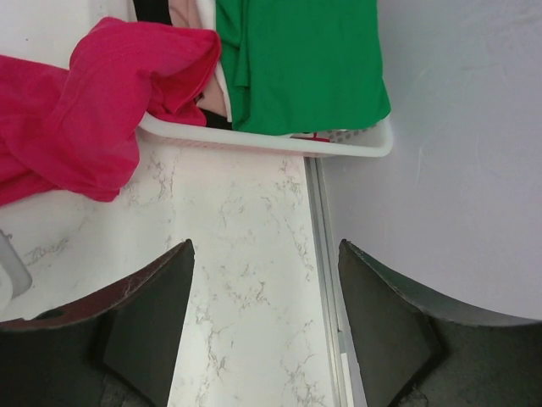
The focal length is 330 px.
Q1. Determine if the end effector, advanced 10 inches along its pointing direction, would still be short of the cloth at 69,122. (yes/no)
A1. No

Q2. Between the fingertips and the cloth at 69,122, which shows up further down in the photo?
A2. The fingertips

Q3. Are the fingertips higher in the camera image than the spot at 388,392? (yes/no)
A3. Yes

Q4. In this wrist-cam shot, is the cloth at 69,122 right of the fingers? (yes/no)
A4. No

